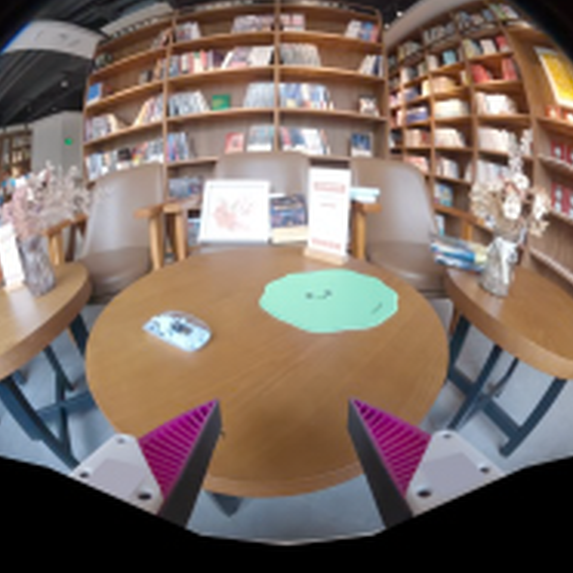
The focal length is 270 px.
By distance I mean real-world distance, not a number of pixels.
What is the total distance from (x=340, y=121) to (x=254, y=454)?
95.79 inches

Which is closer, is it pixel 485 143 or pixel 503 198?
pixel 503 198

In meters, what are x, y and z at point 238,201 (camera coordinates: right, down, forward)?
(-0.207, -0.372, 1.128)

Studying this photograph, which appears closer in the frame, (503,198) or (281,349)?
(281,349)

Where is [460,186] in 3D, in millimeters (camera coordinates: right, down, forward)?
(2014, -1197, 2491)

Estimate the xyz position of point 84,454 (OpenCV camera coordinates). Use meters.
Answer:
(-0.677, 0.545, 0.553)

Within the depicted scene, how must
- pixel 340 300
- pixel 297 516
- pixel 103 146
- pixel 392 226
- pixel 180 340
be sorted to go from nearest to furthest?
pixel 180 340 < pixel 340 300 < pixel 297 516 < pixel 392 226 < pixel 103 146

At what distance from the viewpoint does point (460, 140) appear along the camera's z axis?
2.074 metres

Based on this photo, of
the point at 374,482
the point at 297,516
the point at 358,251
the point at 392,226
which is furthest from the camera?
the point at 392,226

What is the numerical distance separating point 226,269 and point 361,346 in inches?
13.99

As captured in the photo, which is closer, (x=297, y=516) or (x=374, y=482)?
(x=374, y=482)

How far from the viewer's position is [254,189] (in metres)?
1.131

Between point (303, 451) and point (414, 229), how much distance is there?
128.0 centimetres

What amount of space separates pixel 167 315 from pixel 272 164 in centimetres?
101.3

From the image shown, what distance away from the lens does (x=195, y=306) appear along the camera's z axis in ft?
1.441

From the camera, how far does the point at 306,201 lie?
113.7 centimetres

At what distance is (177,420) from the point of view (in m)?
0.117

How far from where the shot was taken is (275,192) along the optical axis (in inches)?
46.65

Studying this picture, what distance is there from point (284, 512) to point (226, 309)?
1.865 ft

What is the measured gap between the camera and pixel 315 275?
1.843ft

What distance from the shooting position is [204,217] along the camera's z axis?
1.106 meters

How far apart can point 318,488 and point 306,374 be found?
0.137 metres

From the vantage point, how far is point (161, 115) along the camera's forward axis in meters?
1.629
